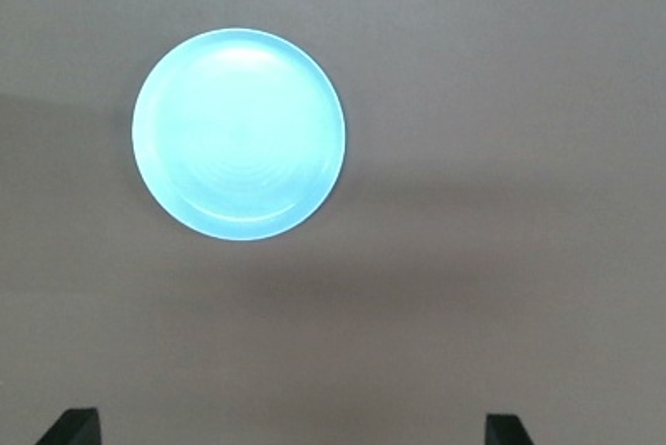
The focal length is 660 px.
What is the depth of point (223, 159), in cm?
59.4
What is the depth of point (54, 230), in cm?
60.5
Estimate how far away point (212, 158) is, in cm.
59.4
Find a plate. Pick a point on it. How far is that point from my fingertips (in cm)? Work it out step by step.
Where the fingertips would meet: at (299, 430), depth ≈ 16.4 cm
Plate: at (239, 122), depth ≈ 58.8 cm
Ahead = object depth - fingertip depth = 58.8 - 16.4 = 42.4 cm
Right of the fingertips ≈ -8.2 cm
Down from the fingertips ≈ -12.2 cm
Straight-line distance = √(ahead² + right² + down²) = √(42.4² + (-8.2)² + (-12.2)²) = 44.9 cm
